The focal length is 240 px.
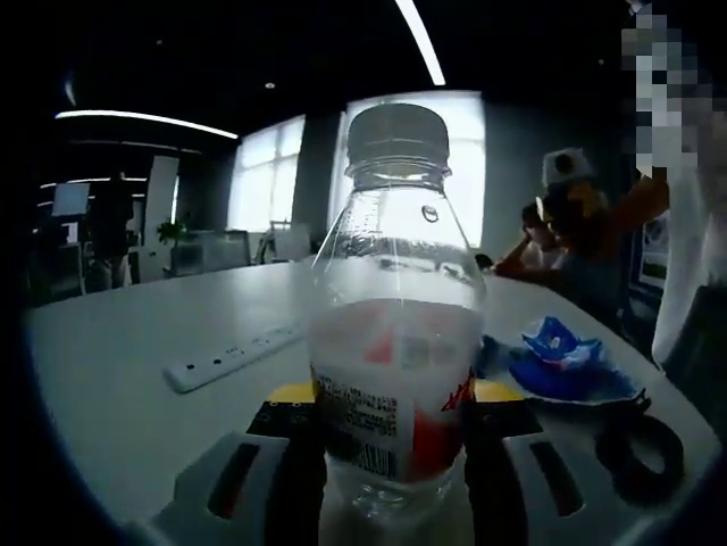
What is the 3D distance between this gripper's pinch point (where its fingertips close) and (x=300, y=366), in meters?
0.145

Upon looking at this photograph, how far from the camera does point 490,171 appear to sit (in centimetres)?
201.2

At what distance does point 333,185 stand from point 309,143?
31.38 inches

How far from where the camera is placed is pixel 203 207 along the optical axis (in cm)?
372.8

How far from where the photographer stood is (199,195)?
375.0cm

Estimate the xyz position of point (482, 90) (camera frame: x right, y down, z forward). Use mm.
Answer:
(1031, -2067, 1867)

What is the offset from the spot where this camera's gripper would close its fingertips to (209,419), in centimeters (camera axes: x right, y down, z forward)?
(-13.5, 5.6, 0.0)

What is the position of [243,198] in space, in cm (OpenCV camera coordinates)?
(-239.3, -136.2, 333.0)

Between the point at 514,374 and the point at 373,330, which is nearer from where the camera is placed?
the point at 373,330

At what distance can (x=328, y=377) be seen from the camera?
7.8 centimetres

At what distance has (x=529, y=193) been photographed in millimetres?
1901

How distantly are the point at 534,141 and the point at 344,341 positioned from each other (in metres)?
2.660

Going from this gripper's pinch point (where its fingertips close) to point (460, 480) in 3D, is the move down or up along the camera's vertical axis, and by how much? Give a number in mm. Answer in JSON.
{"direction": "down", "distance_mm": 73}

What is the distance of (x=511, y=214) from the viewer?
2.004 metres

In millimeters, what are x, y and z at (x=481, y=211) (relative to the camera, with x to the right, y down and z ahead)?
(893, -662, 2116)

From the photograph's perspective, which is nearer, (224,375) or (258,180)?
(224,375)

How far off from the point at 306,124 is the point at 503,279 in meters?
3.183

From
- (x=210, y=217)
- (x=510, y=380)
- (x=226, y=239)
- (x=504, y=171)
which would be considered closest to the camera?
(x=510, y=380)

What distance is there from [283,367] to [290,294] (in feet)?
1.047

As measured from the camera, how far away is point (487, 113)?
190.5cm

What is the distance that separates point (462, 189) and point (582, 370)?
225.4 centimetres

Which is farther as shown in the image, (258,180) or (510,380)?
(258,180)

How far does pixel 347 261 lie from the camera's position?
0.257ft

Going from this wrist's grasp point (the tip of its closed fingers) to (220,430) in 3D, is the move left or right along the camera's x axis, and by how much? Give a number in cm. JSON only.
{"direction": "left", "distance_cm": 11.9}

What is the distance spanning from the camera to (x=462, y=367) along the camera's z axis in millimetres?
76

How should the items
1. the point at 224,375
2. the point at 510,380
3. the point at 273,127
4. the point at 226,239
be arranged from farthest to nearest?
the point at 273,127
the point at 226,239
the point at 510,380
the point at 224,375

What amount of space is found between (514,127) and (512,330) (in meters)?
2.422
